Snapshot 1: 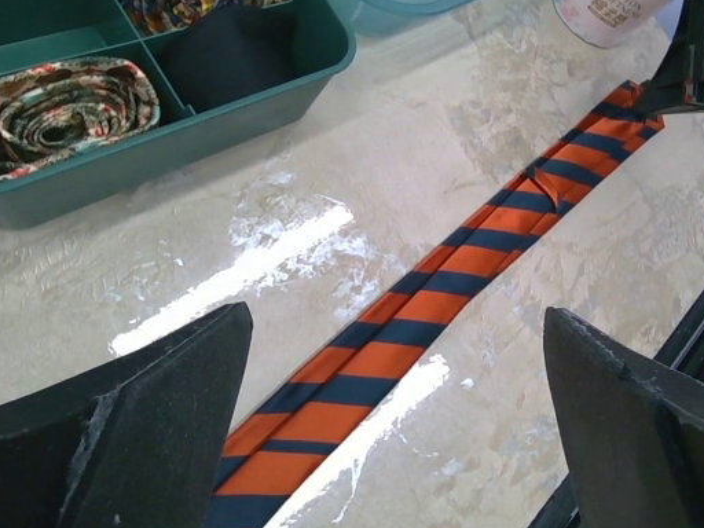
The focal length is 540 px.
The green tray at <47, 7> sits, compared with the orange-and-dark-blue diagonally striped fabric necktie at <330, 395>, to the left in the photo.
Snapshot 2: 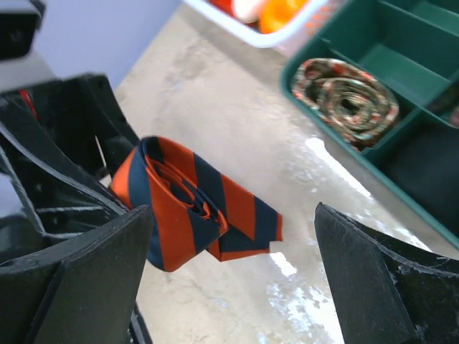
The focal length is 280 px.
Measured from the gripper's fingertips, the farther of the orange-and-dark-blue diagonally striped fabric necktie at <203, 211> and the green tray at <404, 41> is the green tray.
